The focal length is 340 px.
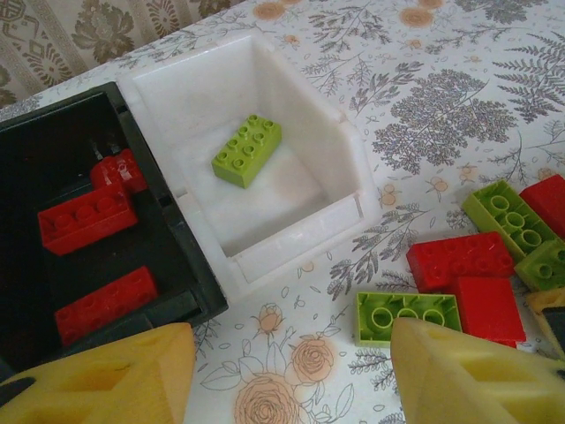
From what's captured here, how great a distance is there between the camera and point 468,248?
0.237 m

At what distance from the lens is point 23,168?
0.256 meters

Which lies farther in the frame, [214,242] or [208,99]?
[208,99]

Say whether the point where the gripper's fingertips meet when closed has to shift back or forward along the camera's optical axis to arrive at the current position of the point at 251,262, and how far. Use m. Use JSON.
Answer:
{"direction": "forward", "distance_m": 0.120}

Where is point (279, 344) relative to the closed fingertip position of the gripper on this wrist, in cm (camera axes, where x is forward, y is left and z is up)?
(13.7, 0.6, -5.4)

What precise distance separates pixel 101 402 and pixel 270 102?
0.279 meters

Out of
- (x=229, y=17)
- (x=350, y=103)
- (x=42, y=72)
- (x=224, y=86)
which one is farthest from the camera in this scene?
(x=229, y=17)

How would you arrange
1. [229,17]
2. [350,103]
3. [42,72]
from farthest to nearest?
[229,17] → [42,72] → [350,103]

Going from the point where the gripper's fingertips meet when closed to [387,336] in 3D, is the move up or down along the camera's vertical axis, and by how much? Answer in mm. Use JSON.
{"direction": "down", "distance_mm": 44}

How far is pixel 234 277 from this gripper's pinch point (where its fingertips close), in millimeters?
122

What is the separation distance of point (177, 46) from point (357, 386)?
0.397m

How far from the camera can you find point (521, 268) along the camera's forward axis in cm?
22.9

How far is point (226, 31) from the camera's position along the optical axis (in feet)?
1.357

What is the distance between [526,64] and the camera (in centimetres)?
36.3

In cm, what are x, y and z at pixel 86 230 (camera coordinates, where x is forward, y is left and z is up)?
(25.1, 14.7, -1.3)

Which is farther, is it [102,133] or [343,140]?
[102,133]

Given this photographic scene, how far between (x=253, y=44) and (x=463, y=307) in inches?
9.69

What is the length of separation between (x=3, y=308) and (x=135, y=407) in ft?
0.606

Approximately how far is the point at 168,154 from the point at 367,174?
0.129 meters

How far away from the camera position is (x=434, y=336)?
0.078m

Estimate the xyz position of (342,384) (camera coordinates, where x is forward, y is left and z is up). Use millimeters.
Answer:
(216, -36, -109)

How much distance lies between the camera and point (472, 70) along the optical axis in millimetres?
362

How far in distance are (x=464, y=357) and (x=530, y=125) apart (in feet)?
1.100

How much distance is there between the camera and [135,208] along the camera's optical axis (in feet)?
0.932

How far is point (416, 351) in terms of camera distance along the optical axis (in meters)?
0.077

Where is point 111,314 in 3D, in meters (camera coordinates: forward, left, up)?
(0.216, 0.110, -0.065)

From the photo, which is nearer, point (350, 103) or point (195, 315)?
point (195, 315)
